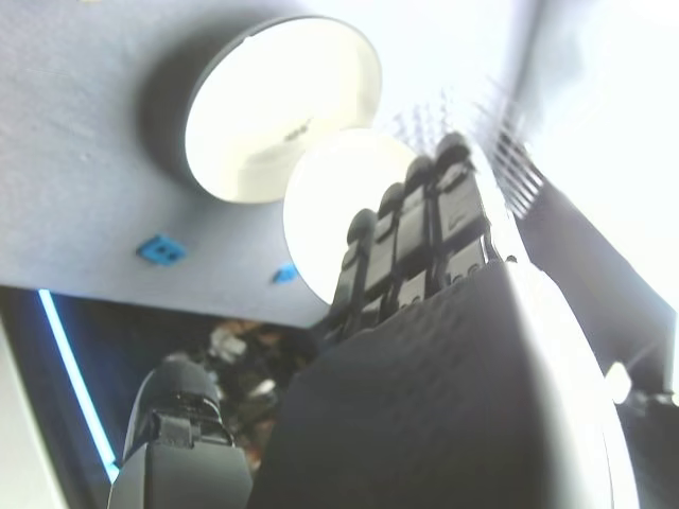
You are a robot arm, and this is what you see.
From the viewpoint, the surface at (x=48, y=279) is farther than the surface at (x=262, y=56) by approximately 0.046 m.
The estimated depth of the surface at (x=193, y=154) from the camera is 0.263 m.
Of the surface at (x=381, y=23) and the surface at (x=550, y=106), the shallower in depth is the surface at (x=381, y=23).
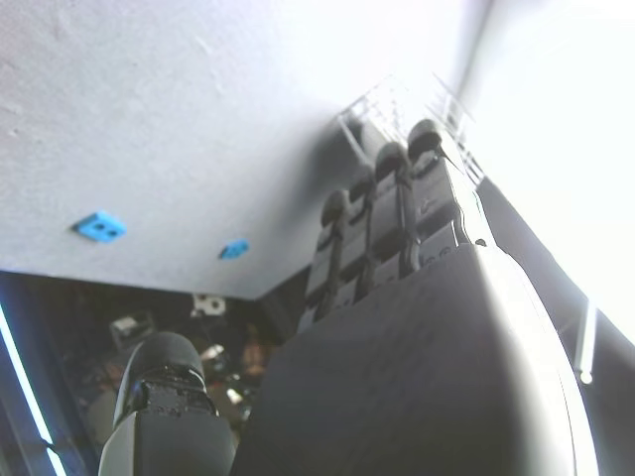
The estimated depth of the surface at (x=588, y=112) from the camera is 0.453 m.
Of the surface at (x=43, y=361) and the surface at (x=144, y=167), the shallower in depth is the surface at (x=144, y=167).
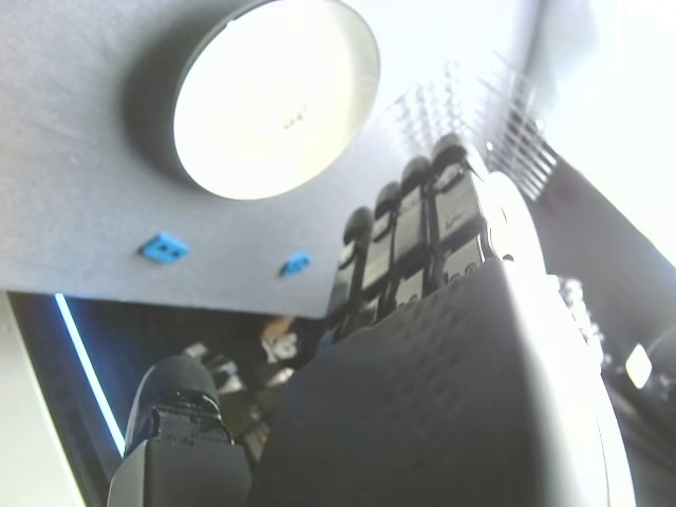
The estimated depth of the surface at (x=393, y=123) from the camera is 0.440 m.
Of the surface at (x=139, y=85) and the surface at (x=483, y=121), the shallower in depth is the surface at (x=139, y=85).
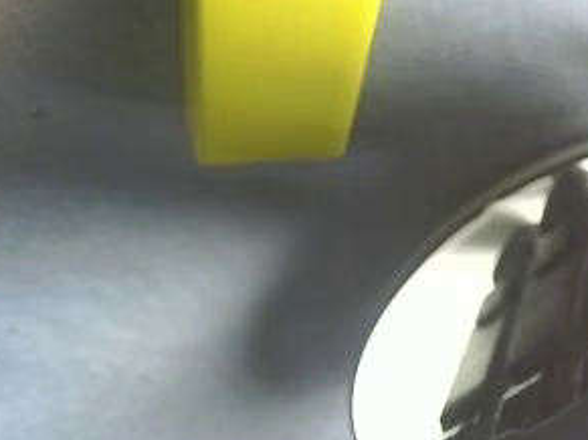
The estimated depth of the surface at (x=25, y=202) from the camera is 0.165 m.
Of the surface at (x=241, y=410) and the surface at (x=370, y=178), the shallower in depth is the surface at (x=370, y=178).
